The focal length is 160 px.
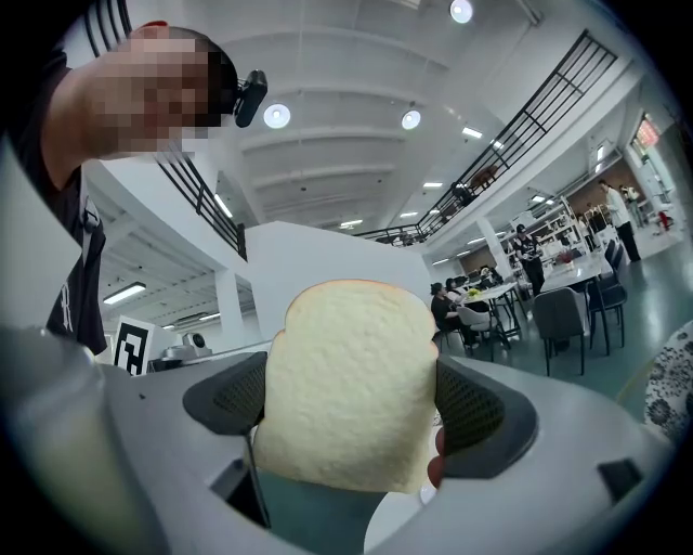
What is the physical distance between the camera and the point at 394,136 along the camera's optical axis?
4.569m

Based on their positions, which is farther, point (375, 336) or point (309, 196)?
point (309, 196)

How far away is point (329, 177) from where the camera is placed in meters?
5.506

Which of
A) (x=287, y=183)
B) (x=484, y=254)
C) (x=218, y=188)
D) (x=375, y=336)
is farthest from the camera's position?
(x=484, y=254)

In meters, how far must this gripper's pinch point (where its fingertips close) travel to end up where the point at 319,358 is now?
0.024

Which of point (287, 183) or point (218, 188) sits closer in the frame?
point (218, 188)

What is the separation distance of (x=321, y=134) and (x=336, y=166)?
1.342 m

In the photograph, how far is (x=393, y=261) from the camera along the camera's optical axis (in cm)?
366.0

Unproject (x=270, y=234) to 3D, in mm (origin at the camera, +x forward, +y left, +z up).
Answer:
(3295, 1683, 907)

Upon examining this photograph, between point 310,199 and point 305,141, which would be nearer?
point 305,141

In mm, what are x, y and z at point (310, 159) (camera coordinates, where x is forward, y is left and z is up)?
(4678, 1242, 3867)

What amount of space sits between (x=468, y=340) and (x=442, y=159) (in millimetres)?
6861

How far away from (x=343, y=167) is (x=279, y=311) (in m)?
5.394

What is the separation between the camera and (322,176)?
5370mm

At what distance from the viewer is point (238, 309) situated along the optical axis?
215.3cm

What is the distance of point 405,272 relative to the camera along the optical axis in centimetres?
366.7

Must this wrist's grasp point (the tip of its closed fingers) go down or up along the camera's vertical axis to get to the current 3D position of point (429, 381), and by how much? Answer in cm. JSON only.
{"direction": "down", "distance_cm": 4.0}

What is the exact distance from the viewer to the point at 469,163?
5499mm

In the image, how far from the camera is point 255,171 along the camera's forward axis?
4347 millimetres

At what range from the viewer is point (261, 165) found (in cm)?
423.5

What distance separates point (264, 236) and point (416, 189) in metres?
5.814

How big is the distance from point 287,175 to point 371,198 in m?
4.061

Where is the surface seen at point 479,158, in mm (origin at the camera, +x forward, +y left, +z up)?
(3047, -3475, 3112)

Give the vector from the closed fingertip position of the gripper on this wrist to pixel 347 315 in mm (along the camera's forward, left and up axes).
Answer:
(25, -6, 21)

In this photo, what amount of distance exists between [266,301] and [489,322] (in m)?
3.562

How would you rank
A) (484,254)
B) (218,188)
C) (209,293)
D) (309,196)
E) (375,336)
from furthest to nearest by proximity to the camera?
(484,254) → (309,196) → (218,188) → (209,293) → (375,336)

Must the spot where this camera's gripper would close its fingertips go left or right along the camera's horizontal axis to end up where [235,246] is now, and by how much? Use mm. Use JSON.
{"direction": "left", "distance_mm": 2418}
